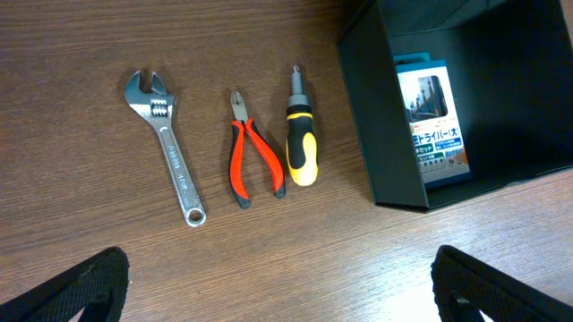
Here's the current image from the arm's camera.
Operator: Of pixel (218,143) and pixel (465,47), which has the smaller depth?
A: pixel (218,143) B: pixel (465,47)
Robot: A
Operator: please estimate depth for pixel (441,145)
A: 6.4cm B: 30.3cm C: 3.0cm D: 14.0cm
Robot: B
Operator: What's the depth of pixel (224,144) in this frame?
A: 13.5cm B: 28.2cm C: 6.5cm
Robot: B
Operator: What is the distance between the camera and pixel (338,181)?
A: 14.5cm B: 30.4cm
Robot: B
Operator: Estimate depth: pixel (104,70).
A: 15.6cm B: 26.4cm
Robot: B
